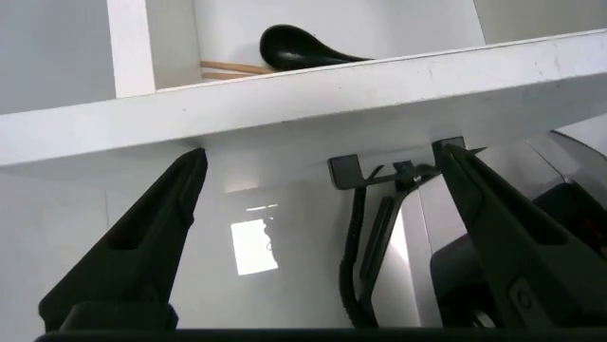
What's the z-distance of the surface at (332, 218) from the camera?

Approximately 62.4 cm

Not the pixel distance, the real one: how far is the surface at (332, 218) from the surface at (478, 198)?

Approximately 52.9 cm

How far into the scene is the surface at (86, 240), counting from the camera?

Approximately 57.8 cm

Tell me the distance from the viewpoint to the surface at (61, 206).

Approximately 58.2 cm

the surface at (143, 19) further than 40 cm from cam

Nope

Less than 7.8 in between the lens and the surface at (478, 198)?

Yep

